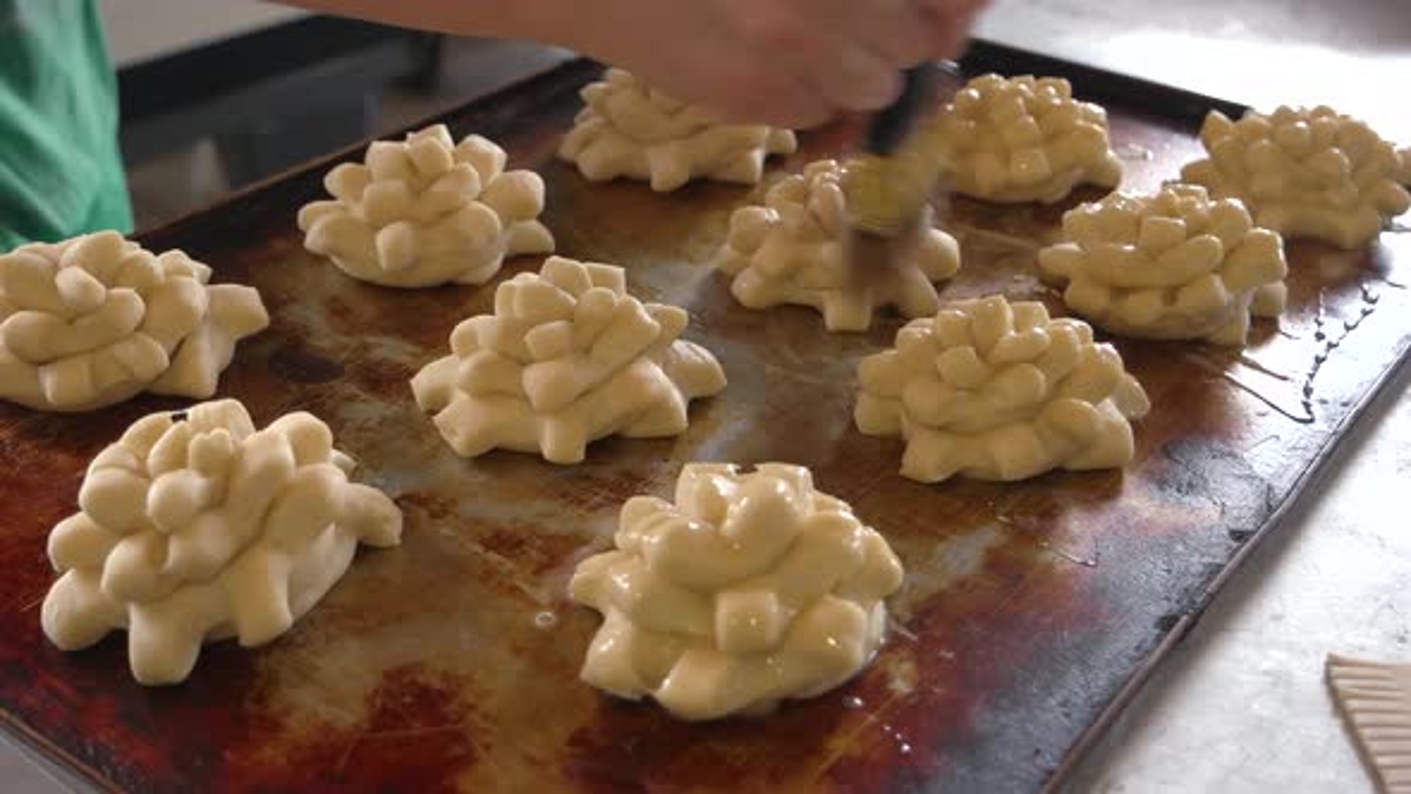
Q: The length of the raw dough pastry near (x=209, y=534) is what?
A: 10 cm
